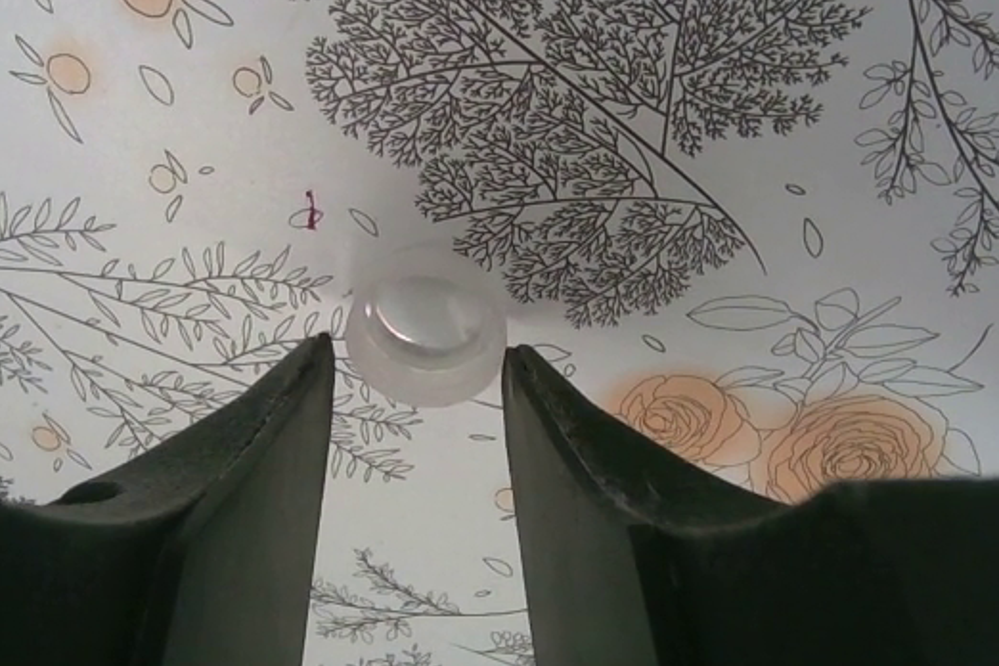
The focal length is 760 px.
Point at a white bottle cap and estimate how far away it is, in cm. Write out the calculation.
Position in the image: (427, 320)
Opposite edges: (351, 312), (506, 340)
Apparent span = √((506 − 351)² + (340 − 312)²) = 158 px
Physical span ≈ 3.4 cm
Distance from the camera = focal length × physical span ÷ apparent span = 760 × 3.4 ÷ 158 = 16.4 cm
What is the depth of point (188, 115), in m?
0.148
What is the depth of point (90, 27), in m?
0.142
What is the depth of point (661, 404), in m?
0.167
